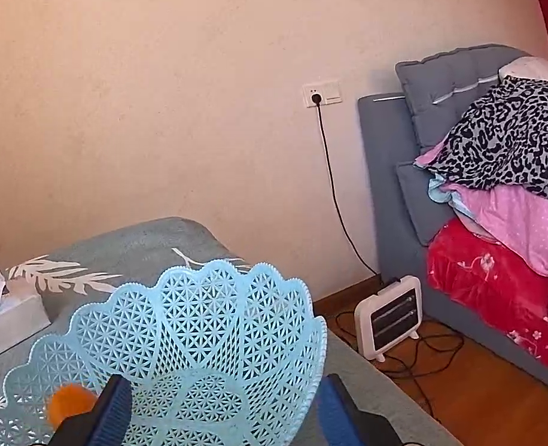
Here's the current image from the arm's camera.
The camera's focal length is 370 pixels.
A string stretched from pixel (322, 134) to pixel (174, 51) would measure 0.64 metres.
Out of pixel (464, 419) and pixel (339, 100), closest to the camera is pixel (464, 419).
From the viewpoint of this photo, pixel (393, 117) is 1.43 metres away.
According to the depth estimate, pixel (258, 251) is 1.40 metres from the camera.
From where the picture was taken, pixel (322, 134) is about 1.44 metres away.
